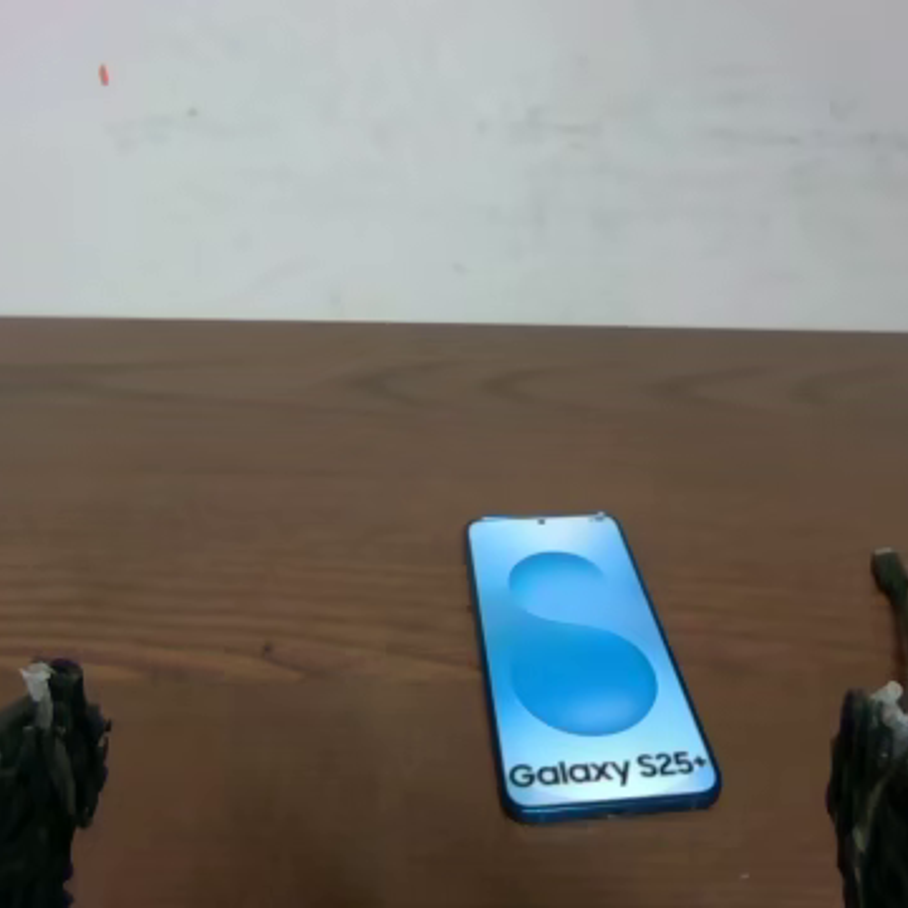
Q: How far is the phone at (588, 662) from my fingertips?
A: approx. 23.1cm
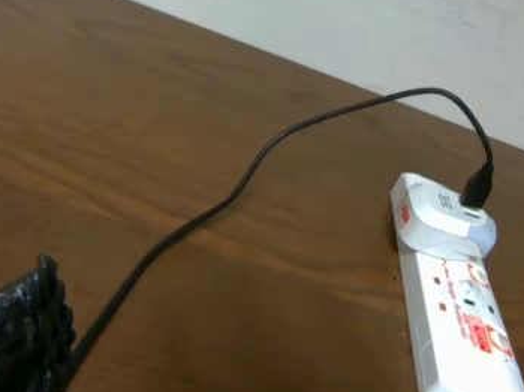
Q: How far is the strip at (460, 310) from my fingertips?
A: approx. 25.7cm
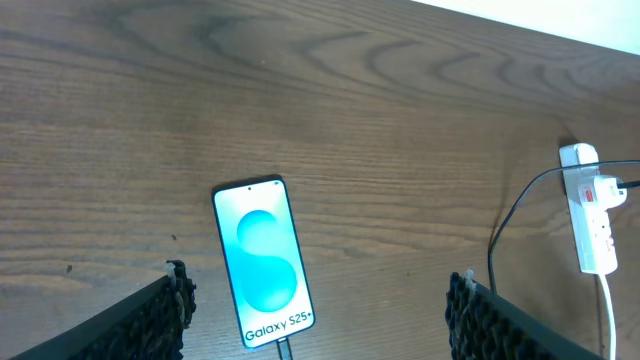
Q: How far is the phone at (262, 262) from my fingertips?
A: approx. 23.8cm
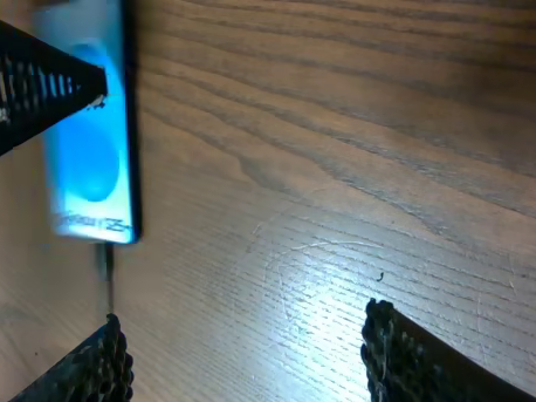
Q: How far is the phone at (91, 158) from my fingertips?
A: approx. 19.5cm
